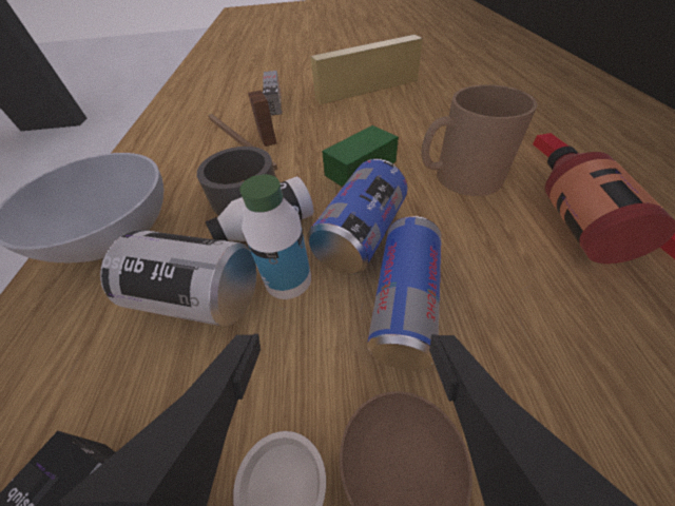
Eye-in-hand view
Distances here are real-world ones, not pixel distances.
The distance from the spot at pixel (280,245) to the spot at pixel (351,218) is 72mm.
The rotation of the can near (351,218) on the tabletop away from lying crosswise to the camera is 63°.
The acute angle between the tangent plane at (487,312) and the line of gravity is 90°.
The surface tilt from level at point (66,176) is 77°.
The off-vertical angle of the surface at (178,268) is 68°.
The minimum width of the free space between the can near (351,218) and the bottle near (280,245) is 7mm.
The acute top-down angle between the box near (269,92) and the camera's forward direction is 5°.
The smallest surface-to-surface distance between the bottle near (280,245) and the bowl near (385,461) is 121mm.
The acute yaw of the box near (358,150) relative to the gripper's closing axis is 42°.
